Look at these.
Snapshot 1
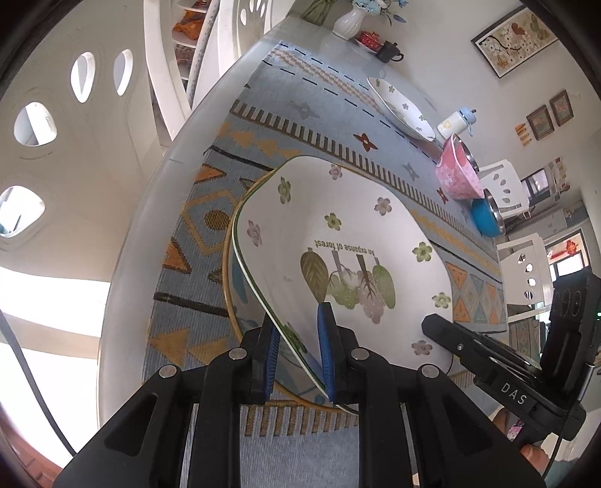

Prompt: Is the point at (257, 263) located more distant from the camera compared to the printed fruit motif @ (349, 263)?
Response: no

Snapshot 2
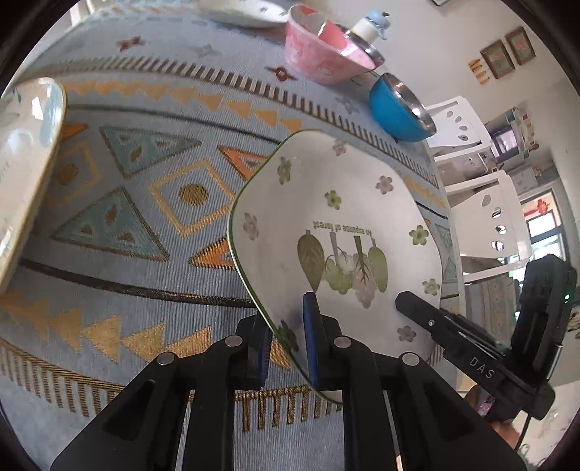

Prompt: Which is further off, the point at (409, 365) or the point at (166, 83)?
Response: the point at (166, 83)

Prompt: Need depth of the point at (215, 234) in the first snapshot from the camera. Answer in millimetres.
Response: around 158 mm

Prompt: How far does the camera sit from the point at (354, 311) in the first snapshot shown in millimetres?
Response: around 155 mm

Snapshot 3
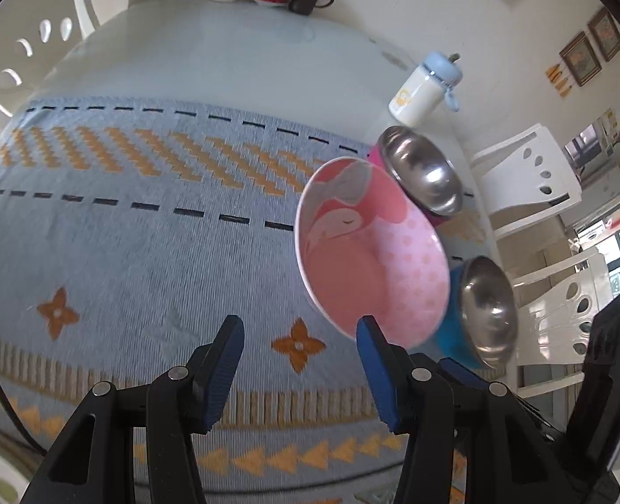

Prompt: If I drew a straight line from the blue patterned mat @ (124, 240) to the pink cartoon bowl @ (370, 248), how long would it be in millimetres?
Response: around 223 mm

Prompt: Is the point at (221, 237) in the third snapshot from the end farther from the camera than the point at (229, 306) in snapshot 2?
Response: yes

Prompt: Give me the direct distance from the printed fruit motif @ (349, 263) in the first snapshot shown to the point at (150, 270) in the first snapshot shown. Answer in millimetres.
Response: around 143 mm

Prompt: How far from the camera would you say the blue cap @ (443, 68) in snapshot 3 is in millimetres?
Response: around 302 mm

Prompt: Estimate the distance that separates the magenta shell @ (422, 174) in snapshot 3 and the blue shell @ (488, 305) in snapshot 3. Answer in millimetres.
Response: around 174 mm

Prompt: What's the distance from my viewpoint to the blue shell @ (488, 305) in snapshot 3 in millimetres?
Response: around 259 mm

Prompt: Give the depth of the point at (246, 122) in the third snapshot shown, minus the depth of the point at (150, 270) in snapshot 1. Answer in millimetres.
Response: 148 mm

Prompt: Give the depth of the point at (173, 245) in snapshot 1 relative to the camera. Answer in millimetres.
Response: around 141 mm

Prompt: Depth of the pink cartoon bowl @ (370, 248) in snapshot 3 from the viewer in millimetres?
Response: around 259 mm

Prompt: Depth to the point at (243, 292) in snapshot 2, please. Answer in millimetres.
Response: around 132 mm

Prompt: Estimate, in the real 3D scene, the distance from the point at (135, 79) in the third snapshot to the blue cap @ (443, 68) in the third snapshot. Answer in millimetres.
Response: around 435 mm

